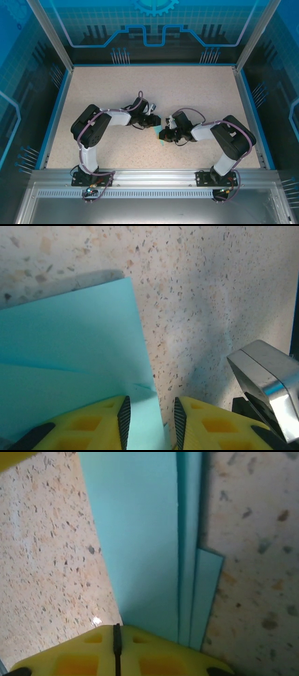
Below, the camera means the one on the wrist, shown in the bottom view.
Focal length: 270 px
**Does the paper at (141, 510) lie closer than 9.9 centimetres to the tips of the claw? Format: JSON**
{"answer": true}

